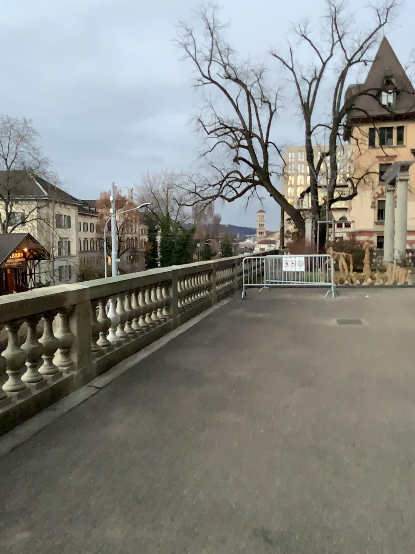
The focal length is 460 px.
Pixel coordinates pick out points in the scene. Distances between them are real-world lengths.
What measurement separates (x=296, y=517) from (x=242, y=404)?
1.74 metres

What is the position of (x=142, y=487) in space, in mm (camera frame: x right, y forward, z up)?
(-400, 2859, -1348)

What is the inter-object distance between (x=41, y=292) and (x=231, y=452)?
7.00ft

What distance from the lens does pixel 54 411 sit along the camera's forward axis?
4.12 m

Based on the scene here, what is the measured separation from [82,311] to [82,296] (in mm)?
169

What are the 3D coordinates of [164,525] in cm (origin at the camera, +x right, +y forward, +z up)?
(-23, 246, -137)

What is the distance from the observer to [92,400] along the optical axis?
443cm

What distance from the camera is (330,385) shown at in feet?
15.2

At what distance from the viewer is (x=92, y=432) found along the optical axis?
12.1 ft

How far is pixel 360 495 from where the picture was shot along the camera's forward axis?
105 inches

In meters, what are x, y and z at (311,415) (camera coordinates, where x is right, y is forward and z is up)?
(0.89, 3.88, -1.23)

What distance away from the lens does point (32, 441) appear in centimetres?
353

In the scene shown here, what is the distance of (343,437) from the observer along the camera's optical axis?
3445 millimetres

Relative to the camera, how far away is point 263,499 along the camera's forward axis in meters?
2.67

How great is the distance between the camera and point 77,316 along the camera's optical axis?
15.8 feet

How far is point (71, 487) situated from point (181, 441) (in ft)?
2.97
